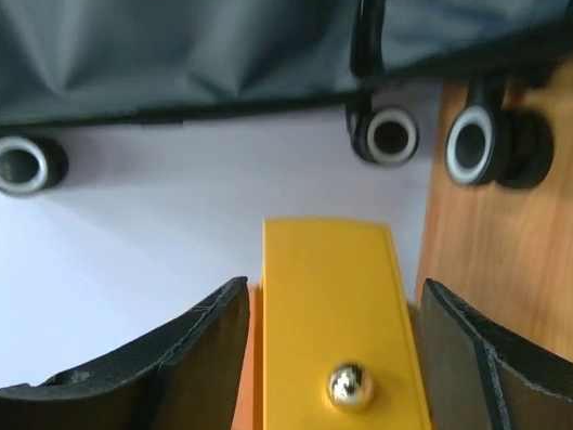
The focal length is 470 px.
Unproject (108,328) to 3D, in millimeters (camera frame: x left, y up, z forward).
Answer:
(181, -117, 498)

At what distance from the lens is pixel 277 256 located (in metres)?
0.267

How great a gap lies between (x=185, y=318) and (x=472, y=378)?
0.065 m

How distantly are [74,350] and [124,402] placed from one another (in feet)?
1.603

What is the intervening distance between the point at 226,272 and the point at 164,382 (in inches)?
16.76

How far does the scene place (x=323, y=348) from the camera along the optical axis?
0.230 m

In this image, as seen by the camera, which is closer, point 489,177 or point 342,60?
point 489,177

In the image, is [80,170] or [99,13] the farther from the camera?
[80,170]

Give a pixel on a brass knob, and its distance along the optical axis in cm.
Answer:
[349, 386], 20.8 cm

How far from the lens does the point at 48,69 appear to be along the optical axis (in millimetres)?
397

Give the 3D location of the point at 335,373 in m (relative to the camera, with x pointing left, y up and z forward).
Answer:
(-0.023, -0.074, 0.215)

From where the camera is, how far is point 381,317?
0.243 meters

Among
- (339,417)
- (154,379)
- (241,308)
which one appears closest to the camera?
(154,379)

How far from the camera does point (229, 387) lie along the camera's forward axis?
0.121m

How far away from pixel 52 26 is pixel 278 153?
0.216 metres

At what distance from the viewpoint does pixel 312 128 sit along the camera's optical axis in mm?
489

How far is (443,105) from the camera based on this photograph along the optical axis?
0.443m

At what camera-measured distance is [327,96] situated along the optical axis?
36.4cm
